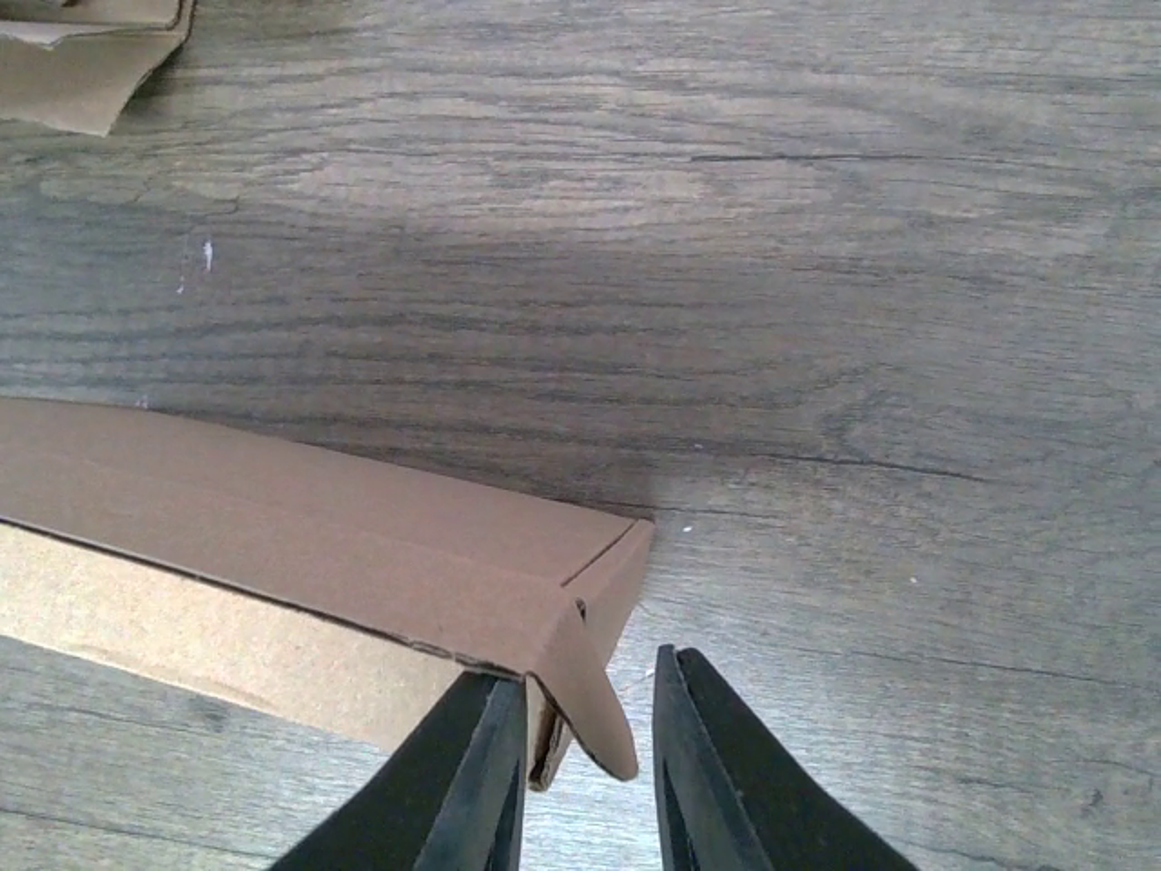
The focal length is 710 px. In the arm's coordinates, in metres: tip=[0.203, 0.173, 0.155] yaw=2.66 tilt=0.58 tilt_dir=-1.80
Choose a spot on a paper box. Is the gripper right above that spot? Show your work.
Paper box: at (320, 588)
Going straight down, the gripper lands at: (590, 689)
Offset right in the image ≈ -0.040 m
Offset up in the image ≈ 0.013 m
Image right, in the arm's axes = (cos(yaw), sin(yaw)) = (cos(2.66), sin(2.66)) = (-0.886, 0.463)
Image up, in the arm's axes = (-sin(yaw), cos(yaw)) = (-0.463, -0.886)
Move = offset right × image right + offset up × image up = -0.040 × (-0.886, 0.463) + 0.013 × (-0.463, -0.886) = (0.029, -0.030) m
Goal = tip + move = (0.203, 0.173) + (0.029, -0.030) = (0.232, 0.143) m
Length of the move = √(0.029² + (-0.030)²) = 0.042 m
Lined up (within 0.02 m)? 0.042 ≥ 0.02, so no
